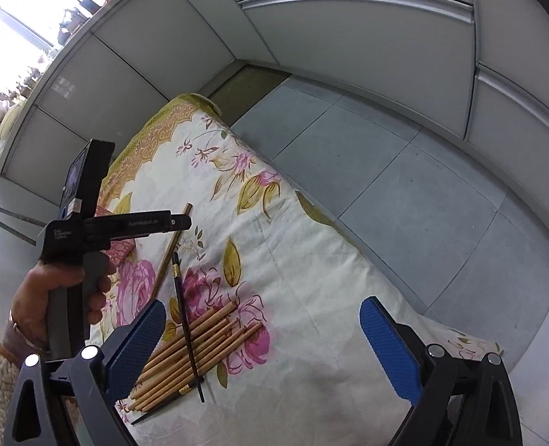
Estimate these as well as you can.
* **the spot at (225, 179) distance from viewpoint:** 32.0 cm
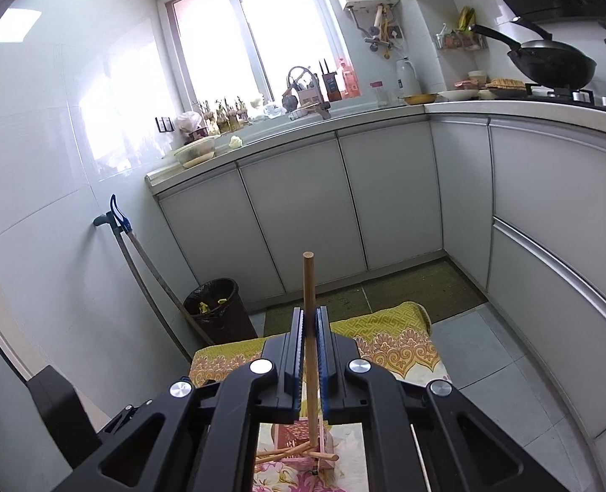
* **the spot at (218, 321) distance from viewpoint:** 90.0 cm
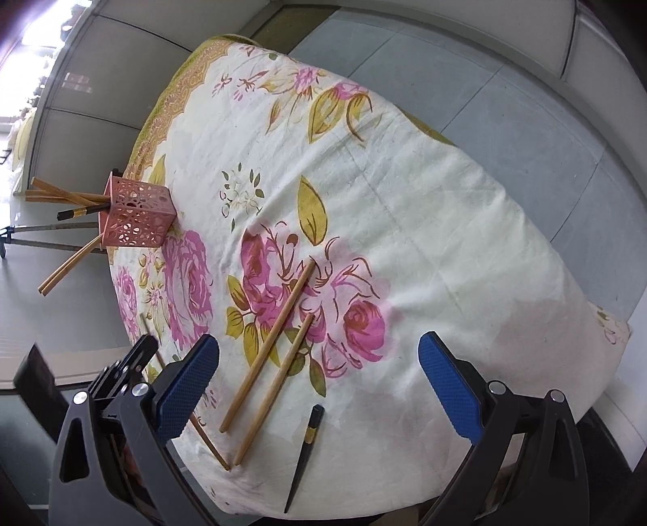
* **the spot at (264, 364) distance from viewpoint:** 20.4 cm
